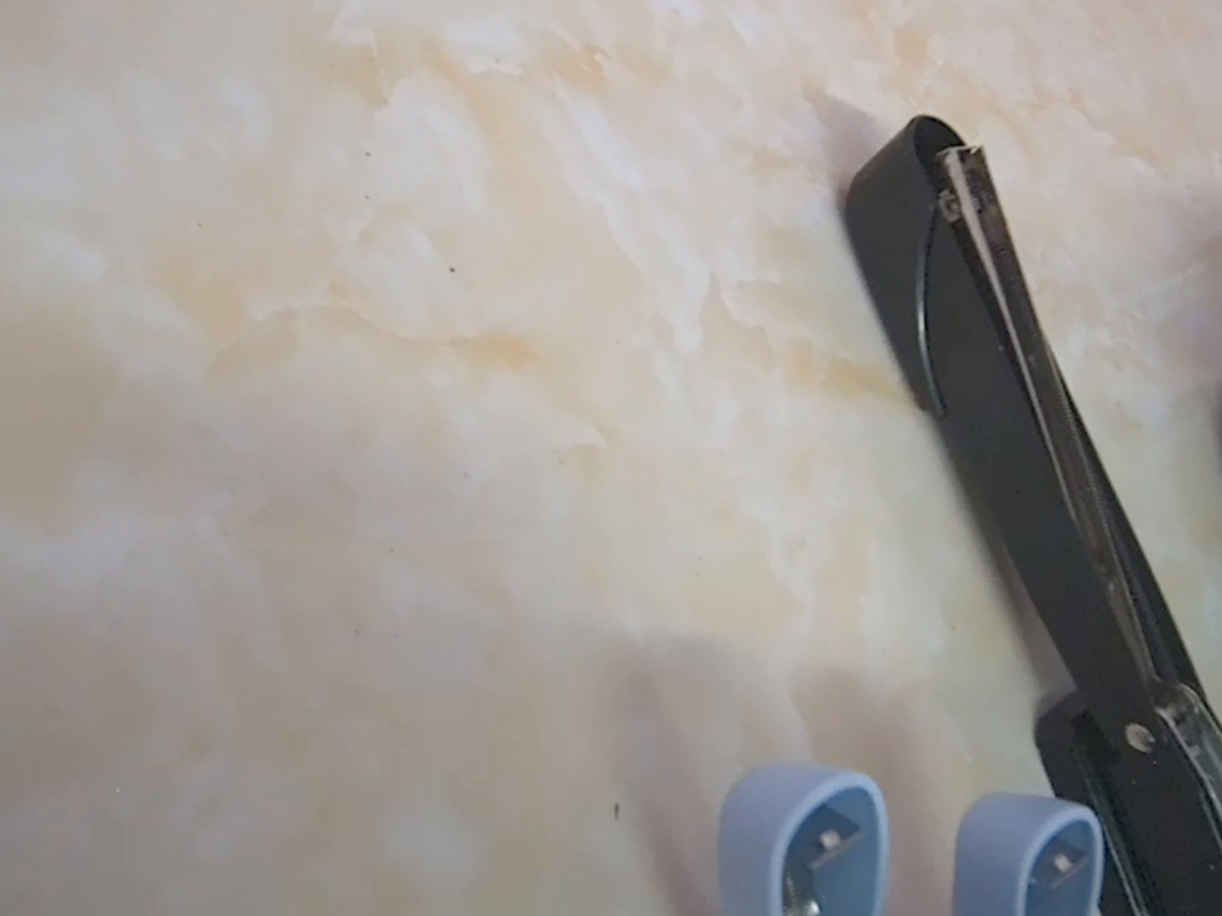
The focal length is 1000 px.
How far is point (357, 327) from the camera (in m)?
0.182
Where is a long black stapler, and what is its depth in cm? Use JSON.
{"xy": [1203, 906], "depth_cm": 22.1}
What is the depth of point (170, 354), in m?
0.164
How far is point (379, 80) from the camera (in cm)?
20.1
